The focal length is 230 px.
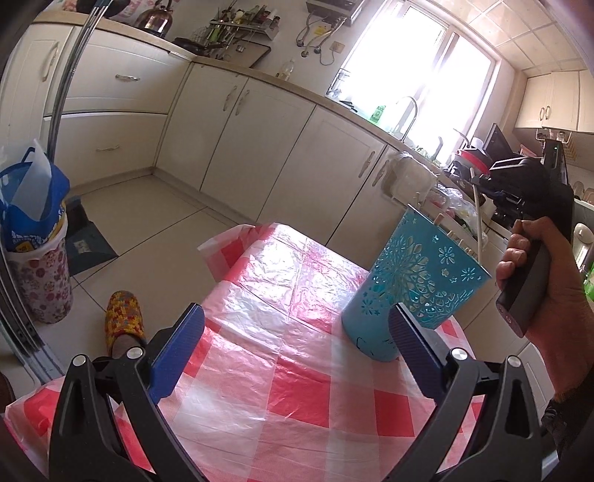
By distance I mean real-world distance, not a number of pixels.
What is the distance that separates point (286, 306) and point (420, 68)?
1.93m

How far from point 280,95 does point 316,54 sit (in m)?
0.73

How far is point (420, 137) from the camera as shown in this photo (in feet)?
4.55

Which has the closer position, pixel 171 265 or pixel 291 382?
pixel 291 382

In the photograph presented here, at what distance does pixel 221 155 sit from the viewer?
108.0cm

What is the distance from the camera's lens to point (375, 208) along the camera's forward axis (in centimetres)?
104.8

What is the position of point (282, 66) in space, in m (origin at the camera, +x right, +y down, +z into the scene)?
(-0.090, -1.211, 1.249)

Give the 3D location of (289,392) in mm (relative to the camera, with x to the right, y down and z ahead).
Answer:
(-5, 122, 155)

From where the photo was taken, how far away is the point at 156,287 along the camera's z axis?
648 mm

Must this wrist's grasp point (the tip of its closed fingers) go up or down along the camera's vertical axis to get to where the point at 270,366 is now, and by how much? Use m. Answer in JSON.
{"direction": "down", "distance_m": 0.070}

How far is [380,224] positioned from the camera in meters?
1.07

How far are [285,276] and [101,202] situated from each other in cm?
104.9

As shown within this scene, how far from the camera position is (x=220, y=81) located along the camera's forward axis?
91.7 cm

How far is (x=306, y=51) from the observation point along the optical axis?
120.6cm

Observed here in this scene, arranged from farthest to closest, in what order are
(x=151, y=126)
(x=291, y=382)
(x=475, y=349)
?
(x=151, y=126) > (x=475, y=349) > (x=291, y=382)

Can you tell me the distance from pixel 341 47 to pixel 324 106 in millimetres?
826

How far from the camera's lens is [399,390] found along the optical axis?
0.664 feet

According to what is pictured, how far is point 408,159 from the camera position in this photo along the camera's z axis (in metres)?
0.82

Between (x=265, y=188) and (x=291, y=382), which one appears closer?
(x=291, y=382)

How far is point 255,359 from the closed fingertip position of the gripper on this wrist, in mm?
80

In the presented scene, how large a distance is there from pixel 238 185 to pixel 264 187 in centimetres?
14.5

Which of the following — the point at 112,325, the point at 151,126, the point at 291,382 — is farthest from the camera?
the point at 151,126

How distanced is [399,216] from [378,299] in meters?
0.93

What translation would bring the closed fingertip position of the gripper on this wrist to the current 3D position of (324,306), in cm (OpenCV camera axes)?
(3.7, 4.8, 14.7)

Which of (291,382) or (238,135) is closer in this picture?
(291,382)

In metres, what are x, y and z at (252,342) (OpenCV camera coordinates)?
(-0.037, 0.088, 0.181)

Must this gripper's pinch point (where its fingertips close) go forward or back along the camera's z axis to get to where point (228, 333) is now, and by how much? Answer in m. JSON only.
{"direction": "forward", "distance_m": 0.046}
